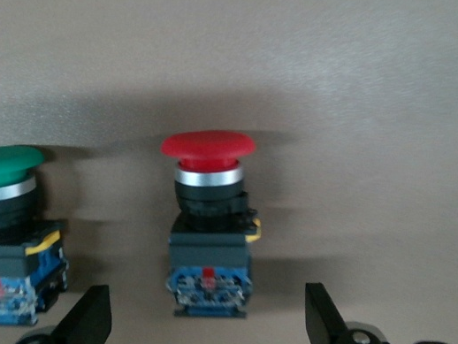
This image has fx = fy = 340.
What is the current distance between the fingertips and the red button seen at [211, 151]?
My estimate: 72 millimetres.
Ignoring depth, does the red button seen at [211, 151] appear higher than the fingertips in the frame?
Yes.
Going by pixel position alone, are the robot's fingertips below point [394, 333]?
No.
